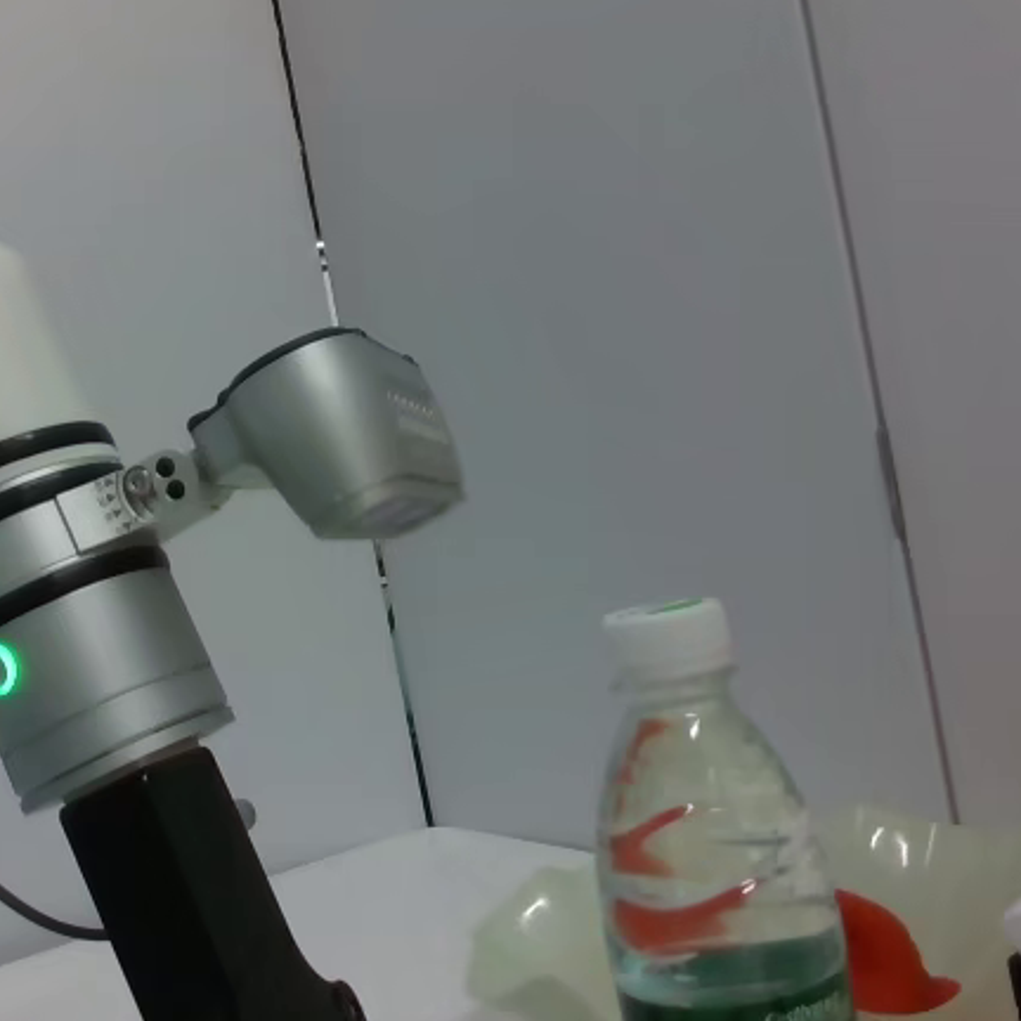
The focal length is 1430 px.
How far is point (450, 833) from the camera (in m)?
0.92
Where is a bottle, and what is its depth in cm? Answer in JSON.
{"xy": [712, 896], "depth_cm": 35.6}
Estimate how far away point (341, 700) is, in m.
0.93
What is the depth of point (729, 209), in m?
0.66
